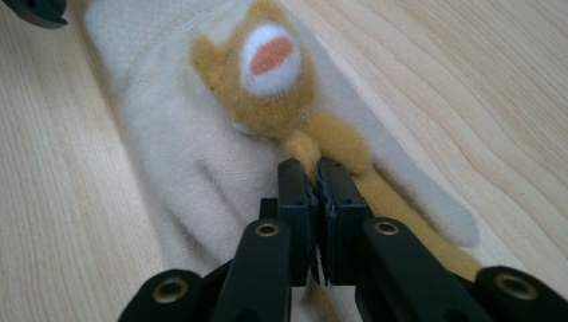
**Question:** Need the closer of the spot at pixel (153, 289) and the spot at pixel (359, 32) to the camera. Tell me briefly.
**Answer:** Closer: the spot at pixel (153, 289)

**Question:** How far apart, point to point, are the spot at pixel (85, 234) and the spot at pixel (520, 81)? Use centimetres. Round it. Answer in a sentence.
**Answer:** I'd say 23 centimeters.

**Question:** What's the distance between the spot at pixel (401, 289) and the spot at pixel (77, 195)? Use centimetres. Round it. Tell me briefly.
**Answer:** Just about 14 centimeters.

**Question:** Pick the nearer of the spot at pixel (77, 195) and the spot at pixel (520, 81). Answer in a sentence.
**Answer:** The spot at pixel (77, 195) is closest.

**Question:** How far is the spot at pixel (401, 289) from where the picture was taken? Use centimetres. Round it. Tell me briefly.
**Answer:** Estimated at 5 centimeters.

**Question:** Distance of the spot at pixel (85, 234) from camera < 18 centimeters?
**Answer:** Yes.

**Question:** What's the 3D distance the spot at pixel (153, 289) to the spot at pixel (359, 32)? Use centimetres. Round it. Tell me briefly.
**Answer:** Roughly 17 centimeters in a straight line.

